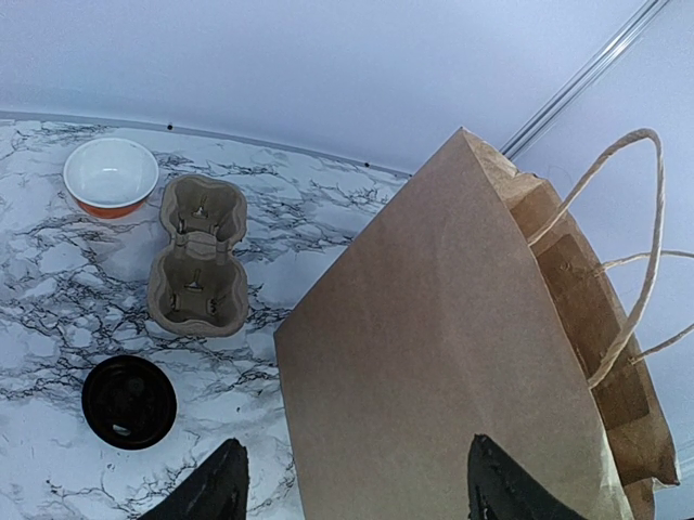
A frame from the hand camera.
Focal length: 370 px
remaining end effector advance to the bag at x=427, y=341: 11 cm
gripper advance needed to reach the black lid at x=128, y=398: 15 cm
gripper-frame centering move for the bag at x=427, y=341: 4 cm to the right; 4 cm down
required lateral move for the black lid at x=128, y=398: Left
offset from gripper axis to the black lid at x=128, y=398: 21 cm to the left; 14 cm down
